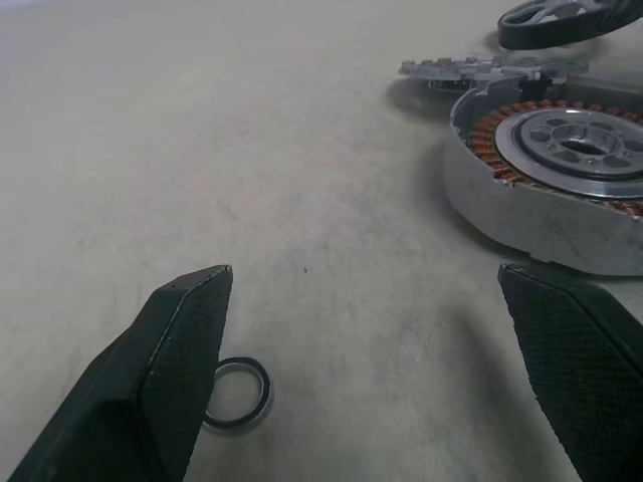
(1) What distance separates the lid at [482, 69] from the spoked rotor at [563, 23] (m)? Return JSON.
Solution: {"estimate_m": 0.063}
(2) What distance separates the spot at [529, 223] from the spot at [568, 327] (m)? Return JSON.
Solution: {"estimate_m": 0.032}
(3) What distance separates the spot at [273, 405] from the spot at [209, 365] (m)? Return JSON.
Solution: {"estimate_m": 0.016}
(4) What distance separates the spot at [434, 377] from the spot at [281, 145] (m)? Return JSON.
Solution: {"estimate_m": 0.107}
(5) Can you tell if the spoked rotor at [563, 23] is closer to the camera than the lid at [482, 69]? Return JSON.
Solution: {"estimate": false}
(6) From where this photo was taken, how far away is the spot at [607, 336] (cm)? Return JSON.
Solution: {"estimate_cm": 6.1}
